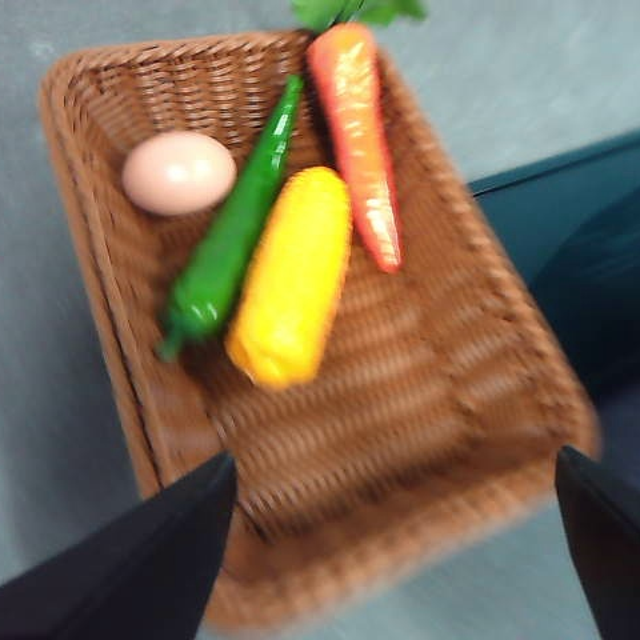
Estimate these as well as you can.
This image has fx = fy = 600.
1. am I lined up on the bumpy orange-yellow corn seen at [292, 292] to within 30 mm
No.
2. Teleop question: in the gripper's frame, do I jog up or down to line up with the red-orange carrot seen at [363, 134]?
Up.
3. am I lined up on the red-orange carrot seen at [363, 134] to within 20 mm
No.
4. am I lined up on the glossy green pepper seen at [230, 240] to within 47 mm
No.
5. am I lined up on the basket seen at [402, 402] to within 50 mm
No.
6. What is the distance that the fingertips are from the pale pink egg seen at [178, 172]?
25.9 cm.
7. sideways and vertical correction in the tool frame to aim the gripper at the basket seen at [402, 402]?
Right 0.1 cm, then down 8.7 cm.
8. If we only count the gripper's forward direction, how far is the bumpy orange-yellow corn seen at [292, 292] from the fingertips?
17.7 cm.
